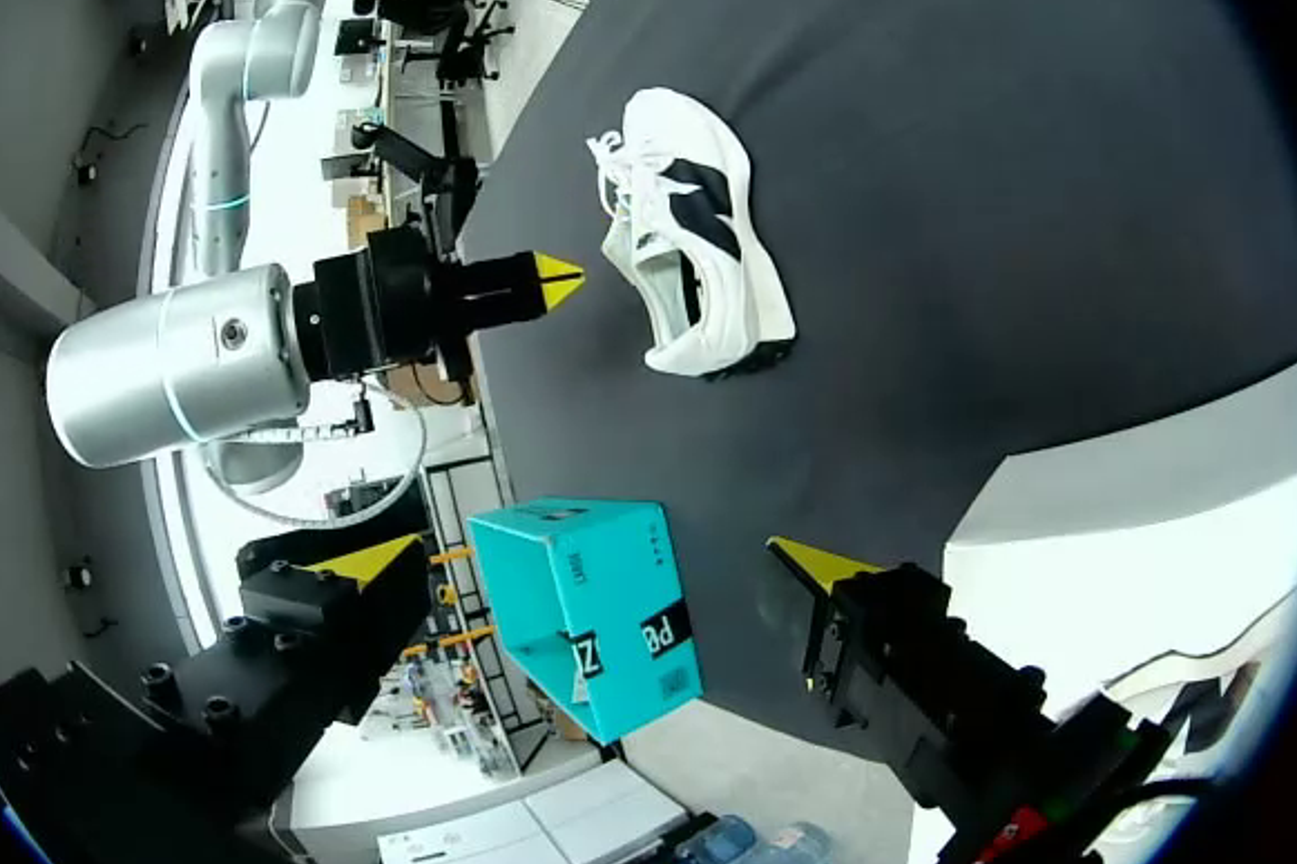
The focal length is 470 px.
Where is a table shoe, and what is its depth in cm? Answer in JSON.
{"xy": [695, 233], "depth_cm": 34.3}
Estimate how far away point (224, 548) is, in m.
2.277
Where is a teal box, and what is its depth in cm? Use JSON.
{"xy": [590, 612], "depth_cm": 47.4}
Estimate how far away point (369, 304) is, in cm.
23.9
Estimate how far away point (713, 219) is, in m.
0.352
